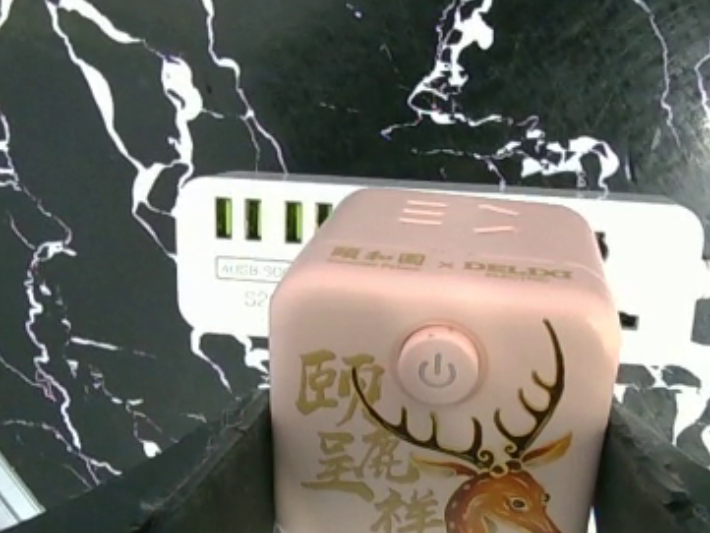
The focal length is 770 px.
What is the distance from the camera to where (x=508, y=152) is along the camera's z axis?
250 millimetres

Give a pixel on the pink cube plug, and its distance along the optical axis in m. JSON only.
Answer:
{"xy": [437, 404], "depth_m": 0.120}

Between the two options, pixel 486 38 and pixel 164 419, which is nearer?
pixel 486 38

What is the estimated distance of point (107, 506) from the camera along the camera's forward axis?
0.301ft

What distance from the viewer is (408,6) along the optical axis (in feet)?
0.817

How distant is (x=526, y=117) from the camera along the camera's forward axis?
0.810 feet

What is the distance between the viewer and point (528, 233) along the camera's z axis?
0.140 m

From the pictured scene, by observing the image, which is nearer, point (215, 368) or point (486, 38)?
point (486, 38)

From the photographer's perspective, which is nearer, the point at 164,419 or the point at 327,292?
the point at 327,292

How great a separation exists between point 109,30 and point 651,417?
22.5cm

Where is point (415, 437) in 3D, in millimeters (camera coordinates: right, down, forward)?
(10, 28, 124)

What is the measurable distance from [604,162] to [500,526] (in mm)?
152

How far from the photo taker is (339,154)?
26.1cm

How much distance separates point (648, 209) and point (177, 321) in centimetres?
16.5

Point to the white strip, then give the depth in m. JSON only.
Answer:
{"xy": [240, 227], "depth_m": 0.239}

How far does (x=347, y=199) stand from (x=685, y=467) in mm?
85

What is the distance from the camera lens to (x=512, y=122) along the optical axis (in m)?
0.248

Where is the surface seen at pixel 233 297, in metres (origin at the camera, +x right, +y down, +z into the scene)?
(-0.037, 0.010, 0.243)

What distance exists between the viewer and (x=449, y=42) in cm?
24.8
